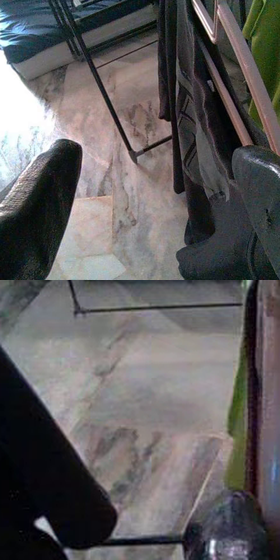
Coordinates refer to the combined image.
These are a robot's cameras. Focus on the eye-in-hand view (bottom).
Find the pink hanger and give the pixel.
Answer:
[279,429]

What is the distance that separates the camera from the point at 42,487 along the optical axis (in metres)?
0.46

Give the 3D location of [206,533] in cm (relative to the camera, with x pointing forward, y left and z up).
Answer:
(7.4, -1.0, -1.7)

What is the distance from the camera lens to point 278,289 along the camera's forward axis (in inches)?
3.60

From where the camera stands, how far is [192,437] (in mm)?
1027

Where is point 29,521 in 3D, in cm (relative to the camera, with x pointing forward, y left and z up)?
(47.0, 9.6, -9.0)

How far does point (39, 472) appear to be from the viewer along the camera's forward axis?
0.45 m

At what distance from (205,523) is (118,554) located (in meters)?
0.85

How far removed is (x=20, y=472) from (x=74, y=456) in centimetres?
5.8

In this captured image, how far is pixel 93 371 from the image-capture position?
1164 mm

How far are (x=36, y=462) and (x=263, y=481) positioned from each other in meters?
0.37

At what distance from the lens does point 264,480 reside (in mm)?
85

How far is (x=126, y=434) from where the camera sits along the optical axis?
104.9 centimetres

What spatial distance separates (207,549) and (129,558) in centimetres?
85.6

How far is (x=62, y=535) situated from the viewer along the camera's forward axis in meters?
0.51
